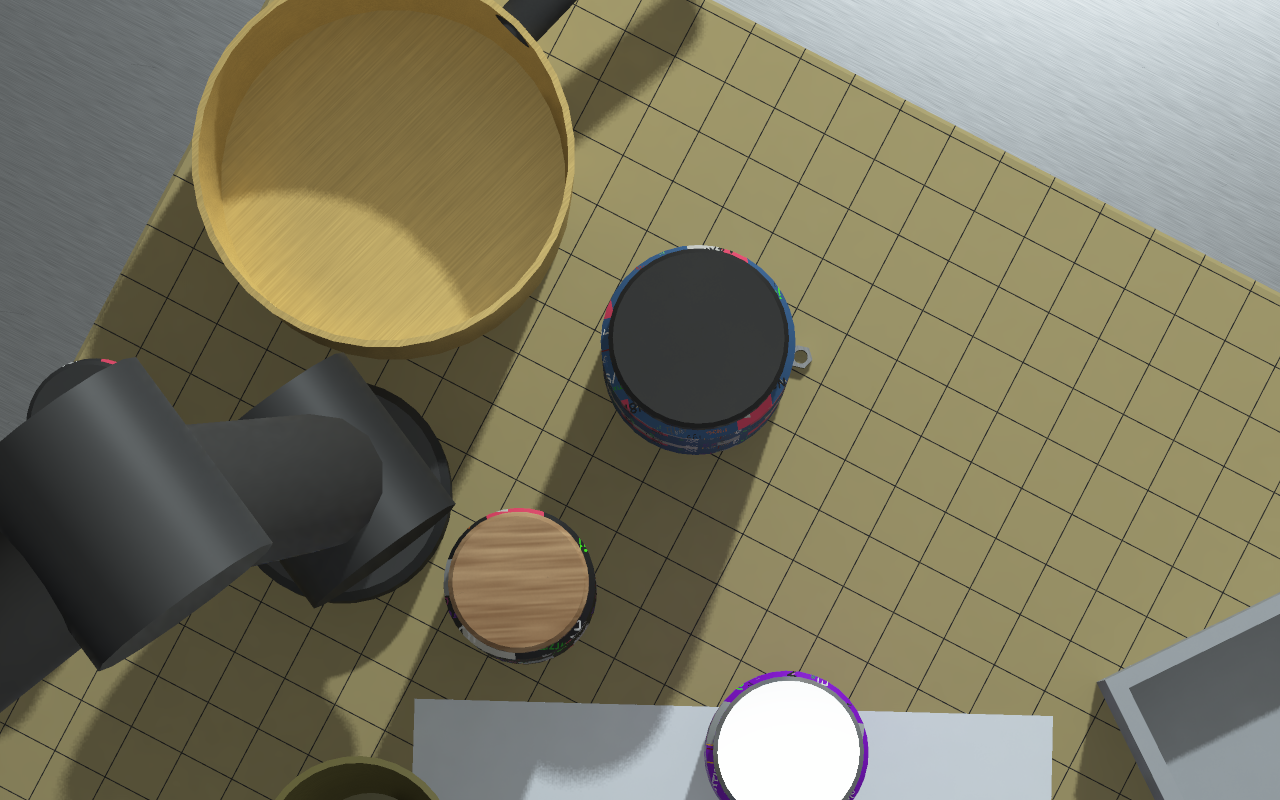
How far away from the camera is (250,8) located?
321.8 cm

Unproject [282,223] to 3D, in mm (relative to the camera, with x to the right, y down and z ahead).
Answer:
(-164, -81, 2347)

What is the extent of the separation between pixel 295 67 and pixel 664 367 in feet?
0.851

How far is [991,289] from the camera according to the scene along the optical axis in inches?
92.47

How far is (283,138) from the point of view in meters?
2.350

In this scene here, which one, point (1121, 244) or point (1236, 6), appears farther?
point (1236, 6)

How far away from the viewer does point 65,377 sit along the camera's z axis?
88.50 inches

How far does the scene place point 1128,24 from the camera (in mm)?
3217

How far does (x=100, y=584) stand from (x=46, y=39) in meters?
1.471

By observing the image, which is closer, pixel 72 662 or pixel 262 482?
pixel 262 482

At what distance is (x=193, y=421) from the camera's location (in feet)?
7.691

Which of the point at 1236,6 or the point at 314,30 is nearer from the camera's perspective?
the point at 314,30

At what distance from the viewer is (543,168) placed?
7.707 ft

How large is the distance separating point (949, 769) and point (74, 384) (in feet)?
1.432

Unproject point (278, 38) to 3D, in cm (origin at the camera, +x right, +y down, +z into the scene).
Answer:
(-16.5, -16.5, 232.3)

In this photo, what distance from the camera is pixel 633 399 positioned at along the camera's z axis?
2.215 metres

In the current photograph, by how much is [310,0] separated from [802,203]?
24.8 centimetres
